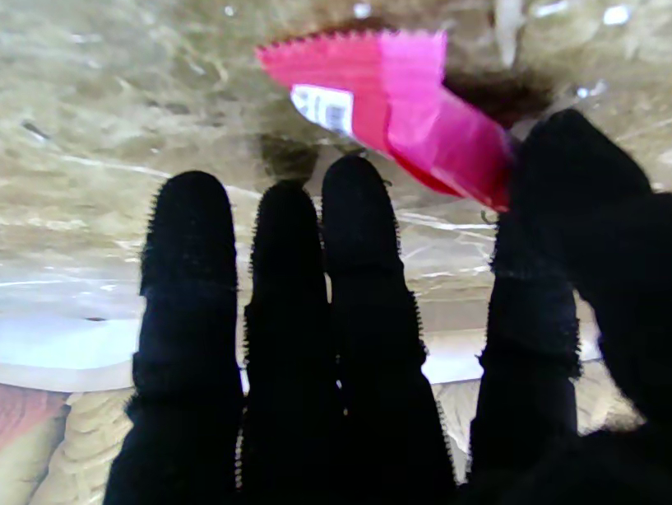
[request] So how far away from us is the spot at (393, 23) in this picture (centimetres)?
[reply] 7 centimetres
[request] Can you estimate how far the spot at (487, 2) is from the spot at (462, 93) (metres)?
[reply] 0.02 metres
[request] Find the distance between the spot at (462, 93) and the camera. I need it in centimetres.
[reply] 9 centimetres
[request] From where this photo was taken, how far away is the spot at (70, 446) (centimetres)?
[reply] 47 centimetres
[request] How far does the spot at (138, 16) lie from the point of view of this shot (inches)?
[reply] 3 inches
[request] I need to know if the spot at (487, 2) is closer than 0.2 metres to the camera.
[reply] yep
